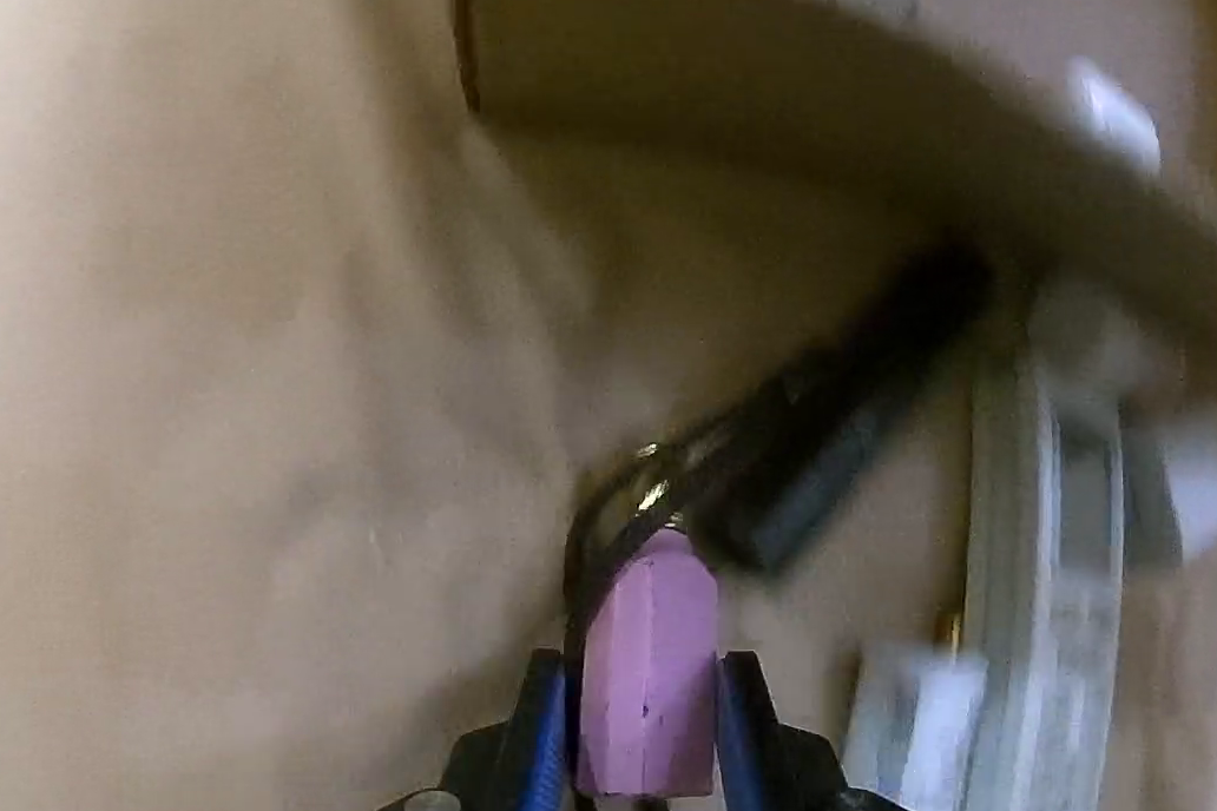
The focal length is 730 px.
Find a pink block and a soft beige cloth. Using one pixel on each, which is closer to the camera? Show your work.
Pink block: pixel (646, 707), depth ≈ 10.7 cm
Soft beige cloth: pixel (234, 373), depth ≈ 12.7 cm
Compare the depths: 10.7 < 12.7
Answer: pink block
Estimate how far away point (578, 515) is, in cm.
14.5
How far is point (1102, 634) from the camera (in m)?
0.168
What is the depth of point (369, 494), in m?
0.134
